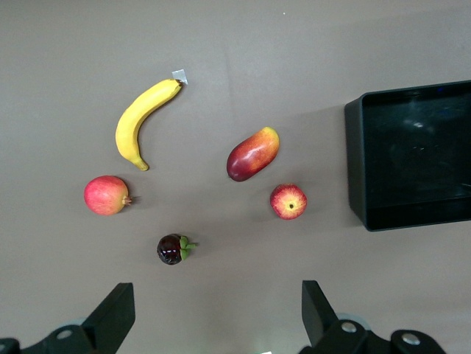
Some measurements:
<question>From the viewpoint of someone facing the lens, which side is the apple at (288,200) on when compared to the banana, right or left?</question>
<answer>left</answer>
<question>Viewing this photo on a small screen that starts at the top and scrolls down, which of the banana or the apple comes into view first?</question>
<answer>the banana</answer>
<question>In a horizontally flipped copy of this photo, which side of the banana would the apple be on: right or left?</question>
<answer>left</answer>
